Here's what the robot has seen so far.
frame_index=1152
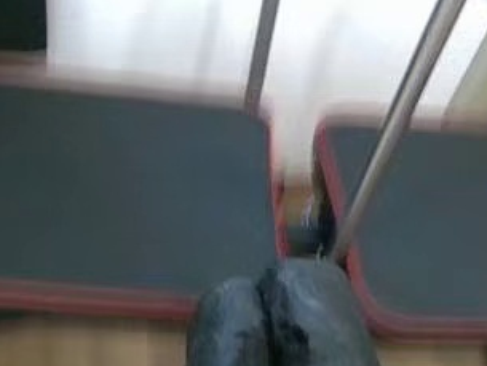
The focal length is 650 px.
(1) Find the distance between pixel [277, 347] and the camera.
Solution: 7.8 centimeters
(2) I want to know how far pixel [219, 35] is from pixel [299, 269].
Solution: 83.4 centimeters
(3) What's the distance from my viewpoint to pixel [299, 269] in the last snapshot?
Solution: 8.9 centimeters
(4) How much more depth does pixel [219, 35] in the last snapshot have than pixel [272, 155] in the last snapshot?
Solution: 23.2 centimeters
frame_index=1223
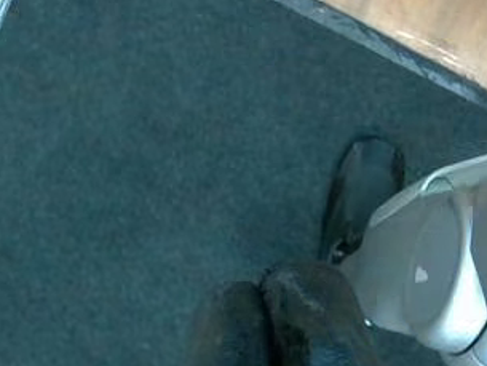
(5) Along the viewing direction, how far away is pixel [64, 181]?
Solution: 63.6 centimeters
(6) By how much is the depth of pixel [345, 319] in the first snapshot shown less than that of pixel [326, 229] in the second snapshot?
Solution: 57.7 centimeters
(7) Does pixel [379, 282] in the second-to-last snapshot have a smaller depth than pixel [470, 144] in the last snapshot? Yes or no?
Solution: yes
